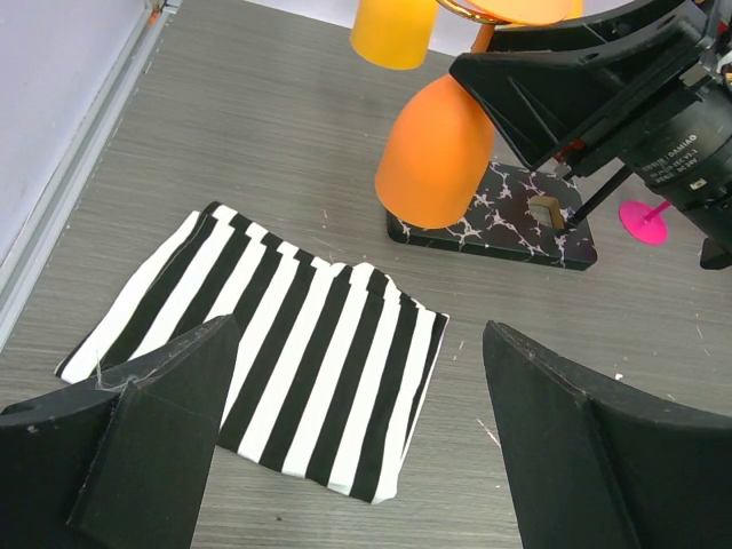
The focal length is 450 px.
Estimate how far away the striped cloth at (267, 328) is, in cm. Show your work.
Real size ~ 20.2 cm
Opposite edges: (220, 445), (300, 249)
Apparent size = sqrt((300 - 220)**2 + (445 - 249)**2) = 212 px
Depth = focal length * real size / apparent size = 450 * 20.2 / 212 = 42.9 cm
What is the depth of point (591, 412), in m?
0.08
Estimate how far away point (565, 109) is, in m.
0.24
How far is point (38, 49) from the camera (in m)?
0.43
